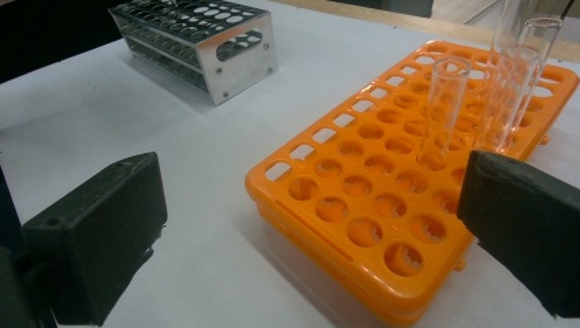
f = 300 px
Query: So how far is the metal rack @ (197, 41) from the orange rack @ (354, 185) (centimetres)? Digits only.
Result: 22.1
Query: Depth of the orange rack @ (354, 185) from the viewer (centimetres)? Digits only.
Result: 18.2
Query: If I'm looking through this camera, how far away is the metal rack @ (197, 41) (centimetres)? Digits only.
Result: 29.7
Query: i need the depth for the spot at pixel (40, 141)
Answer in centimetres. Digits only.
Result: 33.5
